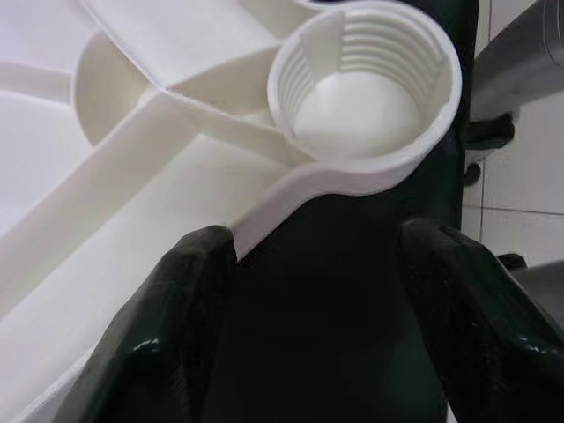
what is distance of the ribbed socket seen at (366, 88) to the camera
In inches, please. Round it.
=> 5 inches.
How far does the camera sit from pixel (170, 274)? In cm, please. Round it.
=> 7 centimetres.
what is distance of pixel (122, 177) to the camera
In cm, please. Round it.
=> 13 centimetres.
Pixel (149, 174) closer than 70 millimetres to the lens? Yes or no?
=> No.
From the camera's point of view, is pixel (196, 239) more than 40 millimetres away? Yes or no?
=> Yes.
